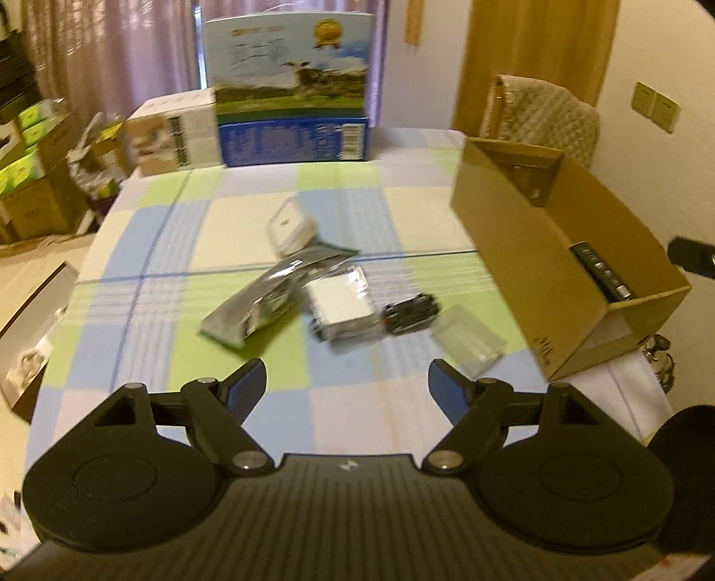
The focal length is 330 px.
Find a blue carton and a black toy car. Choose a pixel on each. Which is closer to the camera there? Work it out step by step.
Blue carton: pixel (331, 138), depth ~ 58.8 cm
Black toy car: pixel (401, 317), depth ~ 36.3 cm
Depths: 36.3 < 58.8
Closer to the camera: black toy car
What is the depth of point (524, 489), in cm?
4.7
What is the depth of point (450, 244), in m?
0.479
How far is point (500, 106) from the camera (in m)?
0.705
